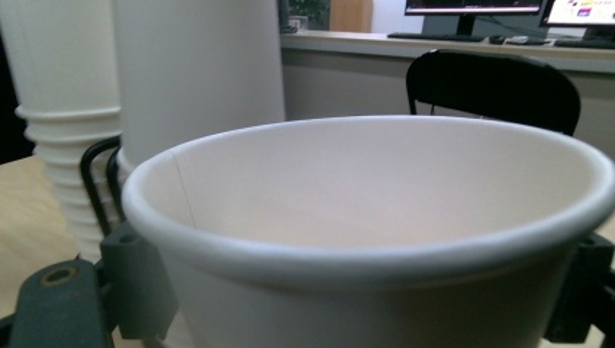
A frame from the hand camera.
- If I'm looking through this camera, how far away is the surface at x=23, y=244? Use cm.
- 29.4 cm
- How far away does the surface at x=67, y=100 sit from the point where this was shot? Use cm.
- 17.5 cm
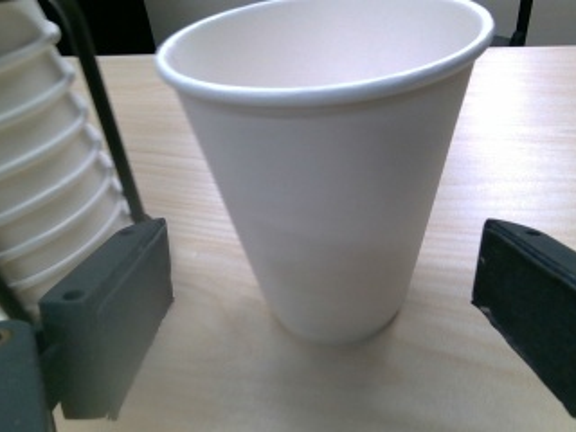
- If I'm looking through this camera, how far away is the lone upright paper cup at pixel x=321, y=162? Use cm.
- 9.3 cm
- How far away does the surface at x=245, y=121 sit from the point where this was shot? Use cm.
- 8.9 cm
